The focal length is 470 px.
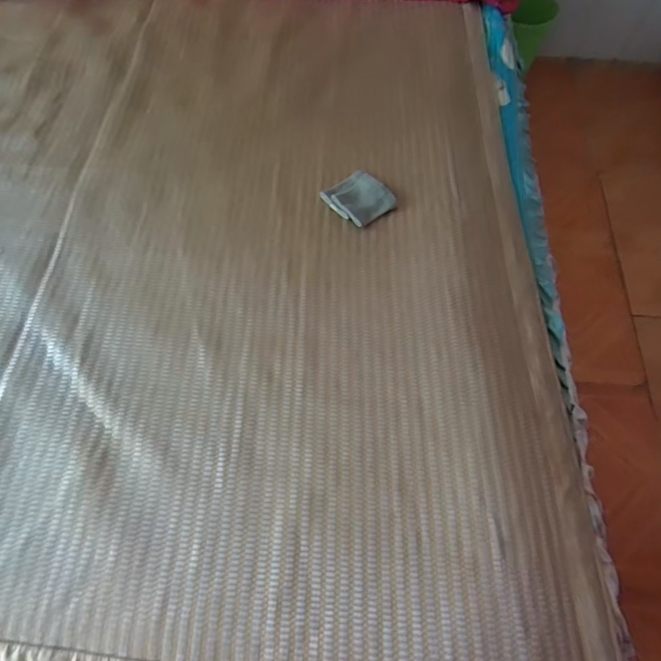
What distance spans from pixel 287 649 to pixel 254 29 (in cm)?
129.0

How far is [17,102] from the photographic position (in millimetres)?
1090

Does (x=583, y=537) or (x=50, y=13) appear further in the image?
(x=50, y=13)

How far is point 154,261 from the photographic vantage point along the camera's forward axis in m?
0.890

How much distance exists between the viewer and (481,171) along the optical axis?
0.967 meters

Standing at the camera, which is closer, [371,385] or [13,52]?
[371,385]

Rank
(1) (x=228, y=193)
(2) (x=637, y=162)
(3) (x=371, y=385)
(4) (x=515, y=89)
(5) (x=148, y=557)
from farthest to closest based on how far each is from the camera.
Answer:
(2) (x=637, y=162) > (4) (x=515, y=89) > (1) (x=228, y=193) > (3) (x=371, y=385) > (5) (x=148, y=557)

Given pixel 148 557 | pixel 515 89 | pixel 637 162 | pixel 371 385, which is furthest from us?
pixel 637 162

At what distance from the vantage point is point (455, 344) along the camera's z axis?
78.4 centimetres

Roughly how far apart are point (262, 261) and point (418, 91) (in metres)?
0.579

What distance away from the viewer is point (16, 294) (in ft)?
2.790

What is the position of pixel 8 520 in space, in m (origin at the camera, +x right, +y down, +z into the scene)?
(-0.455, 0.269, 0.665)

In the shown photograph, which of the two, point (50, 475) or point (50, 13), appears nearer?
point (50, 475)

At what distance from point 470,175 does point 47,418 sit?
885 mm

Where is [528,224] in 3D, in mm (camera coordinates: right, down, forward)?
(396, -212, 941)

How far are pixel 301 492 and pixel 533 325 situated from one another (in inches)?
19.26

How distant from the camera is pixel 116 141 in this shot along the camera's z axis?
102.6 cm

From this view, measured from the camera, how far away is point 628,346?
1284mm

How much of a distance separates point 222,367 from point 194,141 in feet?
1.778

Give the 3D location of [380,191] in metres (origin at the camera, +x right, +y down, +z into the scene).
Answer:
(0.100, -0.278, 0.938)

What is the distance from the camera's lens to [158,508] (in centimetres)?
67.4

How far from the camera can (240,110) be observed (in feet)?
3.528

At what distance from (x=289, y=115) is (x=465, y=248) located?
20.54 inches
